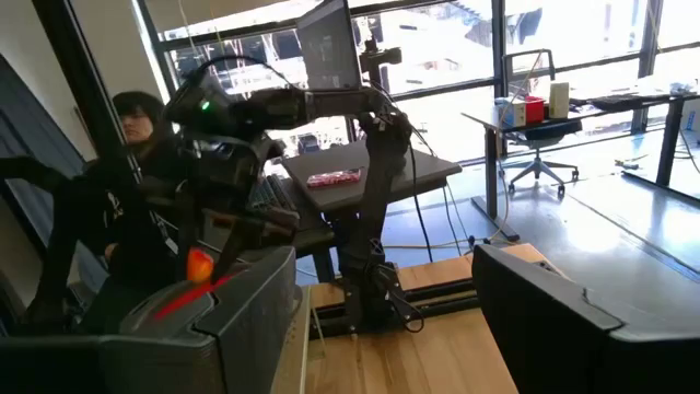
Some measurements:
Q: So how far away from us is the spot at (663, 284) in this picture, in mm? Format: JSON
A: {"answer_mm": 1850}
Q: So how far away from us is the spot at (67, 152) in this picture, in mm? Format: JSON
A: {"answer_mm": 2641}
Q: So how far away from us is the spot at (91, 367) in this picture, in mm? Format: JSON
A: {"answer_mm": 34}
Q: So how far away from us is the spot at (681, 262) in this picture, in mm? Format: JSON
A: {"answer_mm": 1973}
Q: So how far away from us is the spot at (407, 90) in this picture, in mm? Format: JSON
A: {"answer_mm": 3520}
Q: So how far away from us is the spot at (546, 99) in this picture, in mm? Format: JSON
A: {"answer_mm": 2218}
